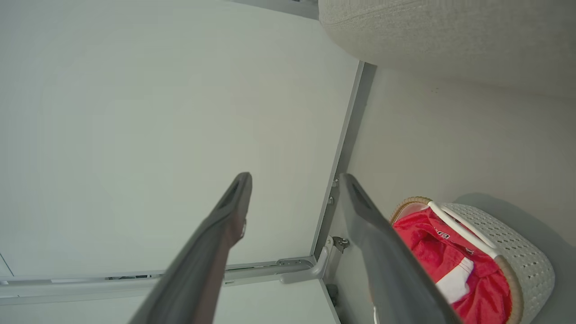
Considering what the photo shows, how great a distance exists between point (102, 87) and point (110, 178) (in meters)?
0.290

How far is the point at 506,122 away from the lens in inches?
15.65

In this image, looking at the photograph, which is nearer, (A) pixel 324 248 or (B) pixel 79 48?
(B) pixel 79 48

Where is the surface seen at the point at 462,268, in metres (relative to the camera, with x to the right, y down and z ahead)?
(0.271, 0.141, 0.334)

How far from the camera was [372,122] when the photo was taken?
2.597 feet

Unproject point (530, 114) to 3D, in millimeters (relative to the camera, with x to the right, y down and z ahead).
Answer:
(419, -110, 361)

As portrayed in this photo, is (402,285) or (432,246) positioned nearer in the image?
(402,285)

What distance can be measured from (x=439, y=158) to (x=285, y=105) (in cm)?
47.7

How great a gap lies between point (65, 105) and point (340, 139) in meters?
0.865

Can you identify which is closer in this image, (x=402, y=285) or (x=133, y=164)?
(x=402, y=285)

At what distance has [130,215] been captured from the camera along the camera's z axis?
31.58 inches

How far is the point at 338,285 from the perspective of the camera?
1.028 m

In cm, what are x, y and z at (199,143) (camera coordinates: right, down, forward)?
(-30.0, -11.7, 74.4)

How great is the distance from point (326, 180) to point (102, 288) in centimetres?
97.1

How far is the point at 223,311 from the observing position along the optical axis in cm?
81.3

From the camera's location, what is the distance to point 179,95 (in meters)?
0.661

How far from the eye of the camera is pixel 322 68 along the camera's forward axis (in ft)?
2.334

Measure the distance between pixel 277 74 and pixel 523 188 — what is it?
25.59 inches

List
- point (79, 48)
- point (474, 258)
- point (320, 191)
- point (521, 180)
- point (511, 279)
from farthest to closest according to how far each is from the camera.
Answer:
point (320, 191), point (79, 48), point (521, 180), point (474, 258), point (511, 279)

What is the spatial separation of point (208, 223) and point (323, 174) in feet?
2.819

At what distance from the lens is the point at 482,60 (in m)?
0.200

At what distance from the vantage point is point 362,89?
2.659ft

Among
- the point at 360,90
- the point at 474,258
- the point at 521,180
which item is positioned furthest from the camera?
the point at 360,90
